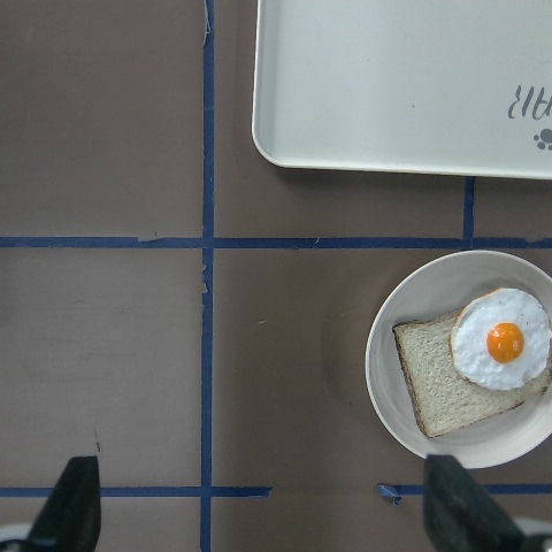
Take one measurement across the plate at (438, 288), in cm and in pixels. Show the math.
True span ≈ 19.8 cm
Edge pixels: (473, 251), (473, 467)
Span in pixels = 467 − 251 = 216 px
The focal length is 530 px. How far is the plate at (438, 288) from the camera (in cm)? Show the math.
Distance = focal length × true span / span in pixels = 530 × 19.8 / 216 = 48.6 cm
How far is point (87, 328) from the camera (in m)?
0.495
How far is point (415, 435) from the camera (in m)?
0.491
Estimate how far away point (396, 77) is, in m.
0.478
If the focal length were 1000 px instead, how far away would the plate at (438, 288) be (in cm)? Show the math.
Distance = focal length × true span / span in pixels = 1000 × 19.8 / 216 = 91.7 cm
